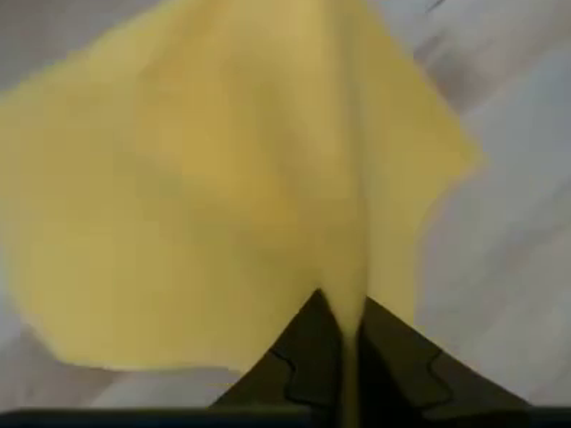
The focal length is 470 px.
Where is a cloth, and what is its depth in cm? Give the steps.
Pixel: (216, 167)
Endpoints: (21, 310), (427, 81)
Size in pixels = √((427 - 21)² + (310 - 81)²) = 466 px
Real size ≈ 15.6 cm
Distance from the camera = focal length · real size / size in pixels = 470 · 15.6 / 466 = 15.7 cm
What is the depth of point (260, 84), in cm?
15.4
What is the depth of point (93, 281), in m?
0.15
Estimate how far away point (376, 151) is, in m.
0.16
